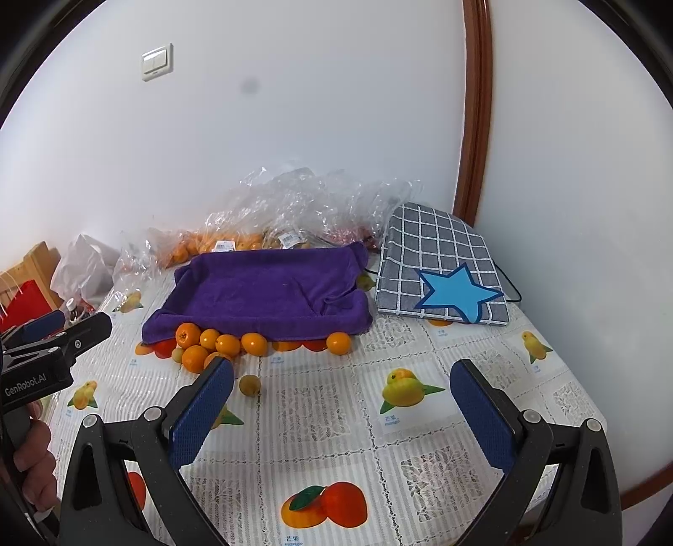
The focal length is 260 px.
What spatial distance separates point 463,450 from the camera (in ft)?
0.719

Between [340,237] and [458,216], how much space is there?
38.4 centimetres

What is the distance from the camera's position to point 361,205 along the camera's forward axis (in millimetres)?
507

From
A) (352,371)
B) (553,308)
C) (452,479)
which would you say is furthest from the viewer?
(553,308)

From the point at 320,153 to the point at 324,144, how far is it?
0.025 metres

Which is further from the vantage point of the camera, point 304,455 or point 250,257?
point 250,257

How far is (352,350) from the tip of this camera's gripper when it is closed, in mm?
228

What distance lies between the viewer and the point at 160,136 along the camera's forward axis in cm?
45.3

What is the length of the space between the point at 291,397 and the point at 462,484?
0.732ft

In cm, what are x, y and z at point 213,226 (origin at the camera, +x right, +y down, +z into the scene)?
(-31.1, -14.6, 56.9)

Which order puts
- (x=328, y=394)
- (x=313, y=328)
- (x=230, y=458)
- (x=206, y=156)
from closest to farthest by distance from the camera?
(x=230, y=458)
(x=328, y=394)
(x=313, y=328)
(x=206, y=156)

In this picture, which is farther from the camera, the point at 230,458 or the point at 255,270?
the point at 255,270

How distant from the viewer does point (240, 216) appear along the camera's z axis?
1.905 feet

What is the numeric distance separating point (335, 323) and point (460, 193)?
56.3 centimetres

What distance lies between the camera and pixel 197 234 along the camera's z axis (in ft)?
1.901

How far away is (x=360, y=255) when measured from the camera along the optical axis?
507 millimetres

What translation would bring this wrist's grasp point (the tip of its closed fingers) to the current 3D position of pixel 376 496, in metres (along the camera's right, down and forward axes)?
(0.034, 0.170, 0.061)

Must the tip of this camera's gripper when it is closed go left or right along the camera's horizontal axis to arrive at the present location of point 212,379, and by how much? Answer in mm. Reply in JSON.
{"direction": "left", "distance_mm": 52}

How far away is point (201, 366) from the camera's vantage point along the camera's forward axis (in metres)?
0.297

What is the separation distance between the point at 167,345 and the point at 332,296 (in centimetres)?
28.8

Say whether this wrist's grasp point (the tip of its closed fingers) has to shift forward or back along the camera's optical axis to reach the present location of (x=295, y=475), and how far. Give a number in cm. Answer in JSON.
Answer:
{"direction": "forward", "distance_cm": 7.9}

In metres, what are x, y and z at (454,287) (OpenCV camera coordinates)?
(0.201, 0.004, 0.427)

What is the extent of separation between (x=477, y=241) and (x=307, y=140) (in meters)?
0.459

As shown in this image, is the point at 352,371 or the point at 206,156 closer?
the point at 352,371

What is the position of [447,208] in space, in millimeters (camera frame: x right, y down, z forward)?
(320, -231, 704)

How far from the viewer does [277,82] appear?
1.467ft

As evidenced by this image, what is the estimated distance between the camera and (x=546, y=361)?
0.300m
